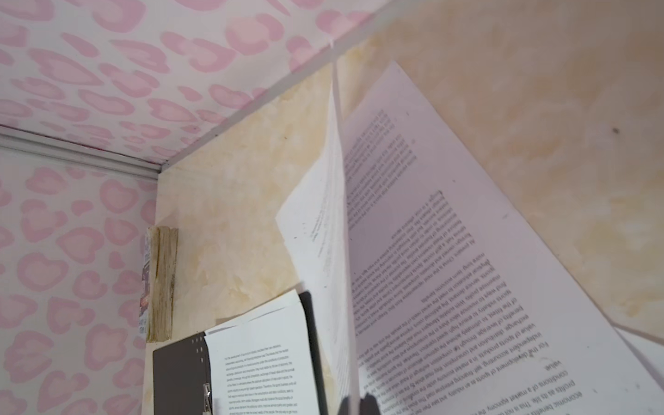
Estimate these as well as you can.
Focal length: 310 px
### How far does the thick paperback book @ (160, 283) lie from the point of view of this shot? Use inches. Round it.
23 inches.

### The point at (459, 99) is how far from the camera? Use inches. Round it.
9 inches.

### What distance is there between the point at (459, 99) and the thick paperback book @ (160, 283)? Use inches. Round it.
23 inches.

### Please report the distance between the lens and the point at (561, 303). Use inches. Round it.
6 inches.

